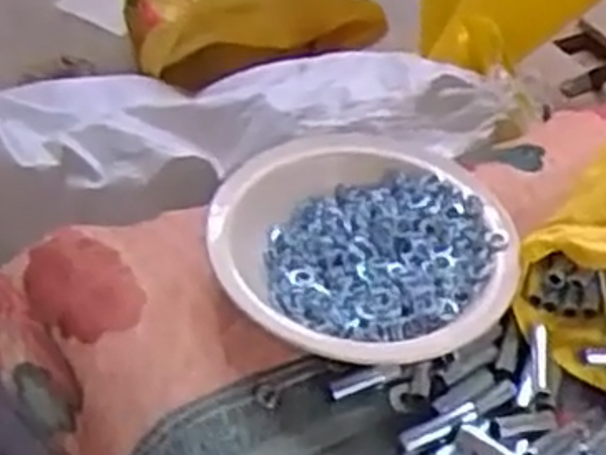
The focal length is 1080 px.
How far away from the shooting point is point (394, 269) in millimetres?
591

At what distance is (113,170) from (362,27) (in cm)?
47.0

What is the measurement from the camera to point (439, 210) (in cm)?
61.8

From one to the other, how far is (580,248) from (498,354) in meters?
0.074

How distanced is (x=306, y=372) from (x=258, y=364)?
0.026 m

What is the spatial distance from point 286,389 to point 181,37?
0.722 m

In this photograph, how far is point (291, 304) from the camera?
1.890 ft

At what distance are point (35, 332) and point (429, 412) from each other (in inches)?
8.60

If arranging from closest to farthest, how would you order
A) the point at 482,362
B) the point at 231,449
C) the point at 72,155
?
the point at 231,449, the point at 482,362, the point at 72,155

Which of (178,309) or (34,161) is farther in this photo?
(34,161)

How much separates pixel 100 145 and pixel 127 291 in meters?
0.372

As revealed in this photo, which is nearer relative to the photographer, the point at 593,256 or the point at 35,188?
the point at 593,256

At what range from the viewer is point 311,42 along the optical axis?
1.260 metres

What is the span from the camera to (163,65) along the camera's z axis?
1.221m

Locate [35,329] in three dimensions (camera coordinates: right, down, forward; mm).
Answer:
(-146, 56, 599)

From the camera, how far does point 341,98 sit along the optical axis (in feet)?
3.106

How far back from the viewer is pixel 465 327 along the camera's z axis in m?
0.555

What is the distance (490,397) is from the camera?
57.3 cm

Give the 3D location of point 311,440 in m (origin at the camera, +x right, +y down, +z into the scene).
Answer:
(0.004, 0.108, 0.550)

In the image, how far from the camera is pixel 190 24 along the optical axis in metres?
1.189

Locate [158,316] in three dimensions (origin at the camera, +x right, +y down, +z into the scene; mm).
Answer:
(-78, 48, 590)

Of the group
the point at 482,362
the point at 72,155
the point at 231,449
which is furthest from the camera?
the point at 72,155

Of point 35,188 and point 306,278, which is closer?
point 306,278
